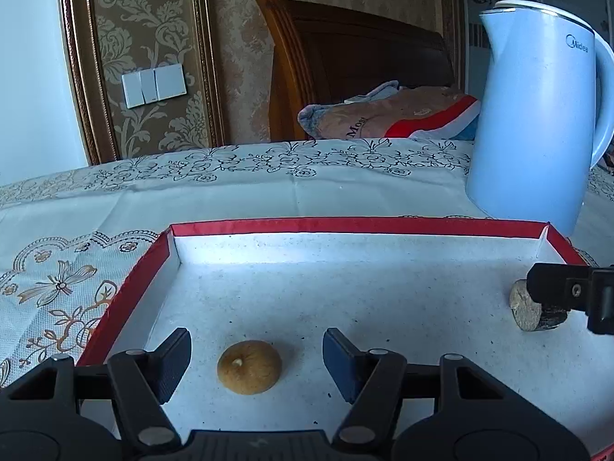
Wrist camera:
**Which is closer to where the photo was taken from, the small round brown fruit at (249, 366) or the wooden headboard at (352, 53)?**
The small round brown fruit is in front.

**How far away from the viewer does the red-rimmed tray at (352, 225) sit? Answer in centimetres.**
23.8 centimetres, roughly.

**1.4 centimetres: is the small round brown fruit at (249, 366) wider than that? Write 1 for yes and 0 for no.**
1

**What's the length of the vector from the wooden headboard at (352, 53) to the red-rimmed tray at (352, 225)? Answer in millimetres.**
roughly 1259 millimetres

